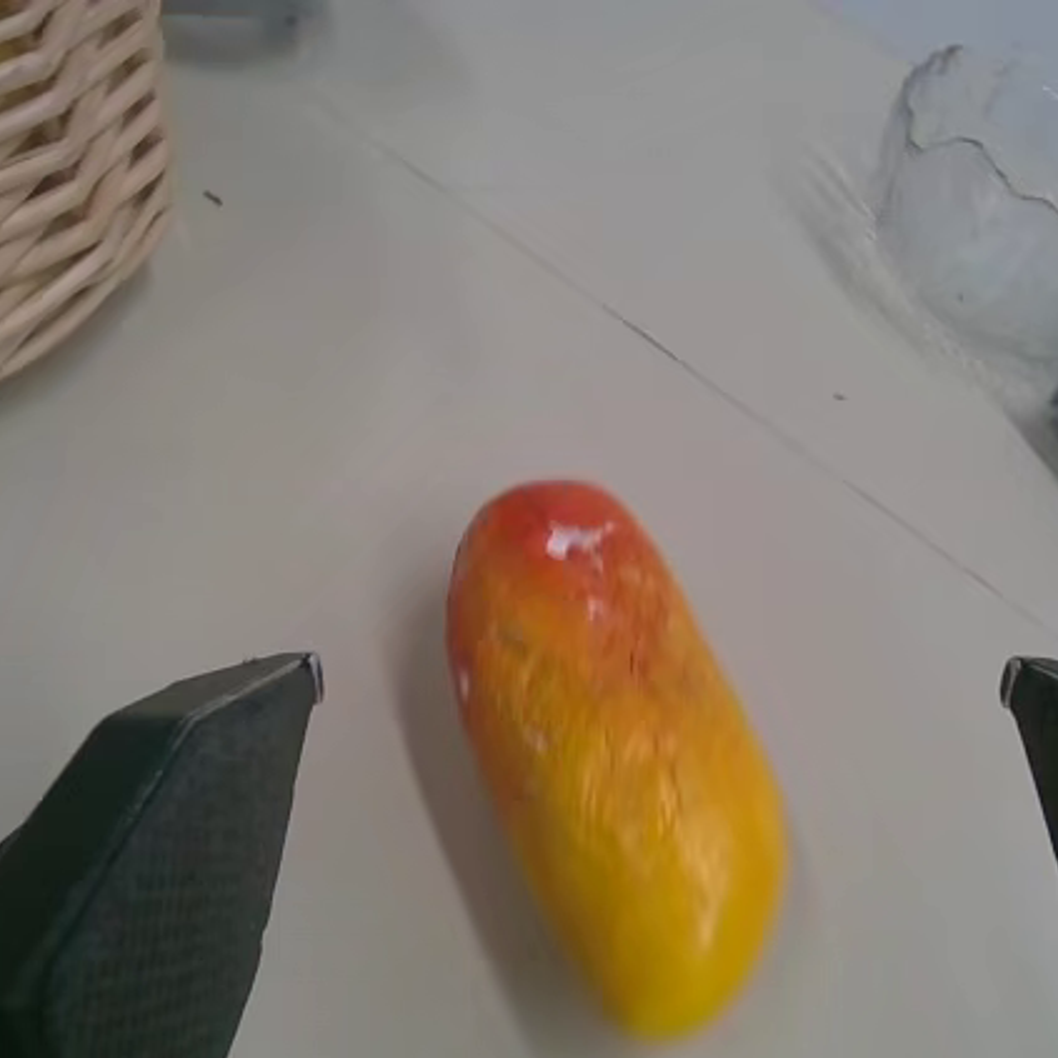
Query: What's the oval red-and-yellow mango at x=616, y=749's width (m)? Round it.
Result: 0.05m
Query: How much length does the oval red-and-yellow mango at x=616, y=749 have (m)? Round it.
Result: 0.11m
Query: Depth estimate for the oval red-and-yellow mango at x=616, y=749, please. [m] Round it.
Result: 0.18m
